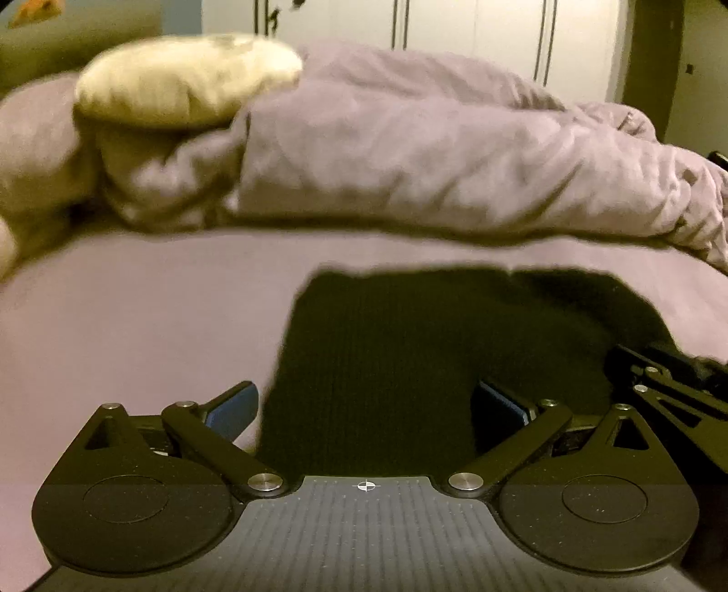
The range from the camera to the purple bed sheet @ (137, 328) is 0.24 m.
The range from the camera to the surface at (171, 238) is 0.35 m.
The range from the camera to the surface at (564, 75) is 1.33 m.
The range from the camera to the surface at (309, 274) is 0.30 m.
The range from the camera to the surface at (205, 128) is 0.32 m.
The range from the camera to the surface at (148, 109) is 0.27 m.
